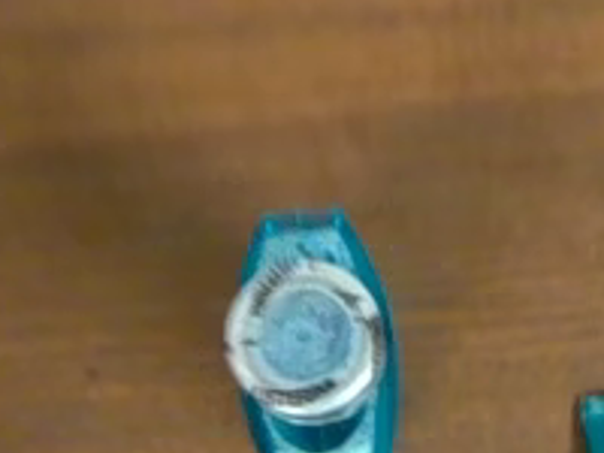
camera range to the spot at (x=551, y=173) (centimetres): 37.8
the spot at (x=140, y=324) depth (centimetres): 37.5
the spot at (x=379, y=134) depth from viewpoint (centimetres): 38.6
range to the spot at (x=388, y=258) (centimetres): 37.5
